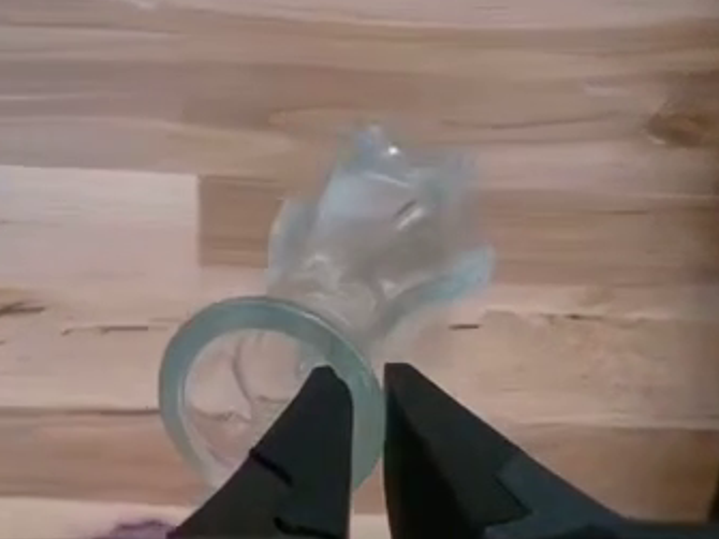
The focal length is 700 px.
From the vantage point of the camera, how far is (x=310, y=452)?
7.5 cm

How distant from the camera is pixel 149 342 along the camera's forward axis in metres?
0.247

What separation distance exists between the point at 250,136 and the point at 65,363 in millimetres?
109

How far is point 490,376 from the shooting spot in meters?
0.261

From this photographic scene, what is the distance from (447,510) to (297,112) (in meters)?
0.176

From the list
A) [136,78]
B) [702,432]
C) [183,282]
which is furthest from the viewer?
[702,432]

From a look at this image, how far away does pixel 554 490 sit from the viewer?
69mm

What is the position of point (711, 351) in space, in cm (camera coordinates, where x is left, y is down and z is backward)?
(-12.7, 3.0, -26.3)

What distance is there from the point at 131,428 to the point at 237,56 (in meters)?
0.142

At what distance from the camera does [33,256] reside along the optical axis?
0.234 metres

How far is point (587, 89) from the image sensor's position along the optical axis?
230mm

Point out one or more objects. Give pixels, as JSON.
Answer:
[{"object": "clear vase", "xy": [376, 235]}]

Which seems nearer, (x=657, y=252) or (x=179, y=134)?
(x=179, y=134)

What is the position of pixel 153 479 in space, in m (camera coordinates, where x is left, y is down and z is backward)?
(0.081, 0.082, -0.265)

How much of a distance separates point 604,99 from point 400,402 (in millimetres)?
175

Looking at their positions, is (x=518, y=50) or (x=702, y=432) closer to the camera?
(x=518, y=50)

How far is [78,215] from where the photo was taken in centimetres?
23.0

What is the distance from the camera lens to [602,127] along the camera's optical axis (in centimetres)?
23.5
